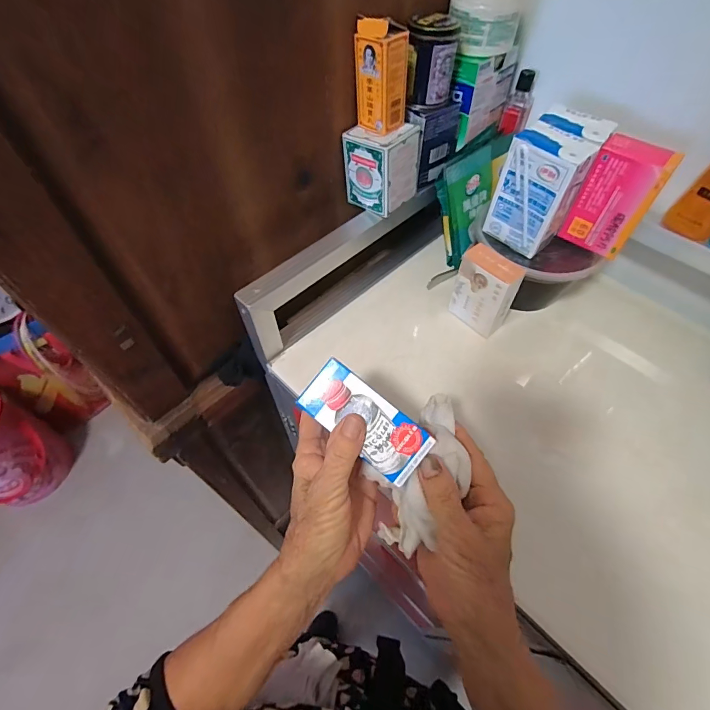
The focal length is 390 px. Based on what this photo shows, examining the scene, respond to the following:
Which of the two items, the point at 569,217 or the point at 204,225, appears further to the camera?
the point at 569,217

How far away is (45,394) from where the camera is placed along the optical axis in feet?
4.271

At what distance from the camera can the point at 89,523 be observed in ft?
4.578

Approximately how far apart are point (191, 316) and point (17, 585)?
152.3 cm

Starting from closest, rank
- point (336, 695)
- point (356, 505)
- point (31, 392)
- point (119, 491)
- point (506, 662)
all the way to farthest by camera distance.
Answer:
1. point (506, 662)
2. point (356, 505)
3. point (336, 695)
4. point (31, 392)
5. point (119, 491)

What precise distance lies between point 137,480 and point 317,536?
1.487m

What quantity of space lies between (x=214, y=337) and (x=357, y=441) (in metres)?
0.247

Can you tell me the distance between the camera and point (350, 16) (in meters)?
0.331

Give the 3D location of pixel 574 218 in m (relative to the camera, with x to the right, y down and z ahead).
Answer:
(0.226, -0.141, 0.406)

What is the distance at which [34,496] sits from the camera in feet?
4.214

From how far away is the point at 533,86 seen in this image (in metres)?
0.451

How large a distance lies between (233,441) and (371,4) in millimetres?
560

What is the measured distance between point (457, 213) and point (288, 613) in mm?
430

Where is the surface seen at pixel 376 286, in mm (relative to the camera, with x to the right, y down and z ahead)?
(27, -86, 493)

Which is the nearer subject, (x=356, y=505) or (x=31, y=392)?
(x=356, y=505)

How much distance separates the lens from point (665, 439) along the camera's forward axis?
0.386 metres

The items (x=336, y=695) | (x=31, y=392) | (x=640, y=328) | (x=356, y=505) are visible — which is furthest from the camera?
(x=31, y=392)

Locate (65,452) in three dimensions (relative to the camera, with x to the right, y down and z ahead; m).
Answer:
(-0.982, 0.330, 1.330)

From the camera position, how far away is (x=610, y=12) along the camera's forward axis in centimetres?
38.7

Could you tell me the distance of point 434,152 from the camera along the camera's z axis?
1.420 feet

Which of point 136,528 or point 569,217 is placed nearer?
point 569,217

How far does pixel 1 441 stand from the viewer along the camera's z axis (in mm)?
1076

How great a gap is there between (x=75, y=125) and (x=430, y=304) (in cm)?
36.1
